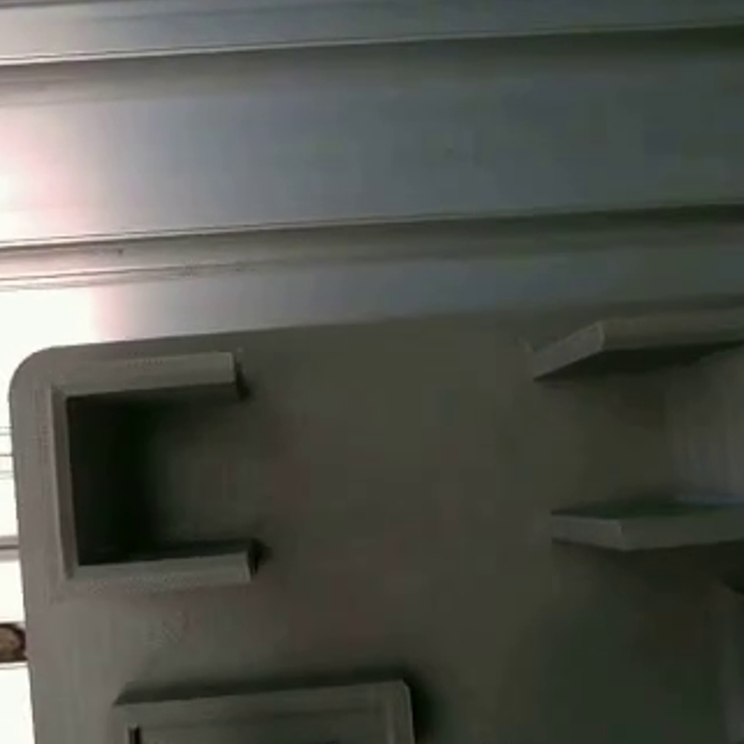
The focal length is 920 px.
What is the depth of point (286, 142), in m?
0.196
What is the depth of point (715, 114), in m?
0.197
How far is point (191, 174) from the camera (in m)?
0.195
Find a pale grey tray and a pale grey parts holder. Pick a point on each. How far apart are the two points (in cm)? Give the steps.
Pale grey tray: at (383, 473), depth ≈ 18.6 cm
Pale grey parts holder: at (698, 436), depth ≈ 17.4 cm
Gap across the image ≈ 6.0 cm
Depth gap = 18.6 - 17.4 = 1.2 cm
Total distance = √(gap across the image² + depth gap²) = √(6.0² + 1.2²) = 6.1 cm
